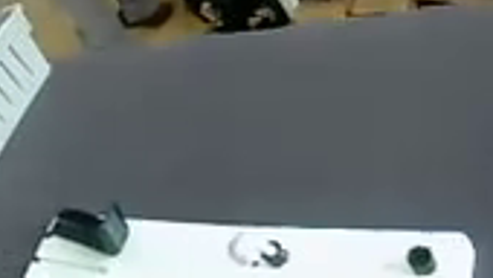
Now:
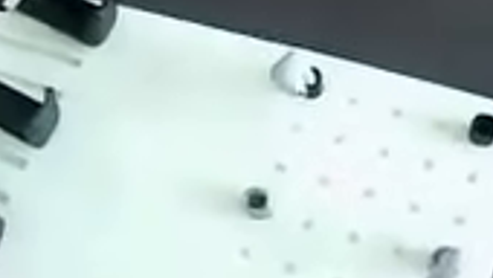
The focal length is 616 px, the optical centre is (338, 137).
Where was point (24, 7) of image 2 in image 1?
[58, 231]
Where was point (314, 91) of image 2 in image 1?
[278, 260]
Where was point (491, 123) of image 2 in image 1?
[427, 253]
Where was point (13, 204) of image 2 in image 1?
out of view
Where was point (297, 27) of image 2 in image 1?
[268, 207]
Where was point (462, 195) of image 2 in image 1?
out of view
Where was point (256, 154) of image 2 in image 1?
out of view
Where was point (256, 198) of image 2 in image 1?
out of view
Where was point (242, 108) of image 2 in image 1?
out of view
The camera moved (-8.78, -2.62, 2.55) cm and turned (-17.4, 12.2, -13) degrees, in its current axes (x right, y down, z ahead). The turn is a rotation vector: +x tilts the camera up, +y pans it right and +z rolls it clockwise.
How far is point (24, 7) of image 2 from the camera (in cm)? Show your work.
In image 1: (58, 231)
Lens distortion: too large to triangulate
Estimated depth: about 29.4 cm
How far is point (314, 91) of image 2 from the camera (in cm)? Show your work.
In image 1: (278, 260)
Lens distortion: small
Corrected for the turn = (278, 260) rotated by (17.4, -12.2, 13) degrees = (136, 41)
Disparity in x = 136 - 314 = -178 px
Pixels from centre = 136 - 338 = -202 px
Depth = (focal length * move right - pixels from centre * move ahead) / disparity = (616 * (-8.78) - (-202) * 2.55) / (-178) = (-5408.48 - (-515.1)) / (-178) = -4893.38 / (-178) = 27.5 cm
